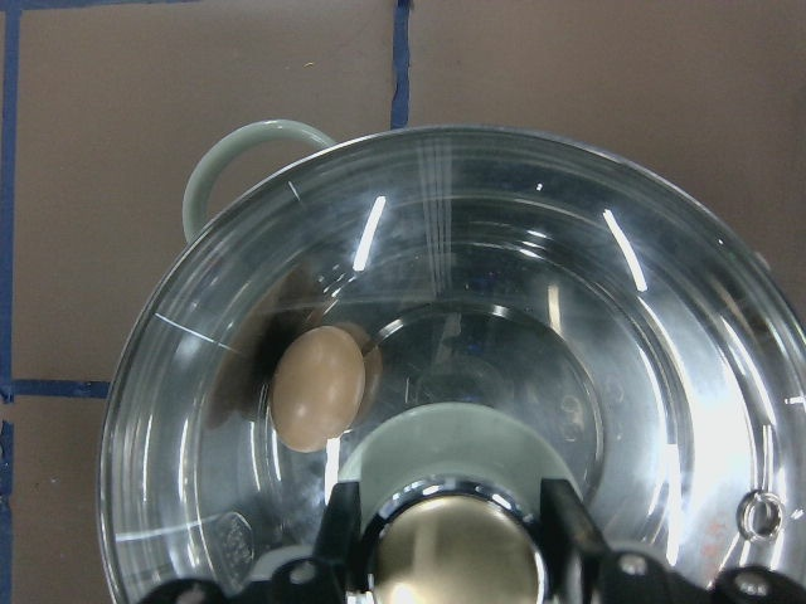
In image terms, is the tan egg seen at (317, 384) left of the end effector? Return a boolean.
True
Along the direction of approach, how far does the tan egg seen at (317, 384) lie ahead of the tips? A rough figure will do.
10 centimeters forward.
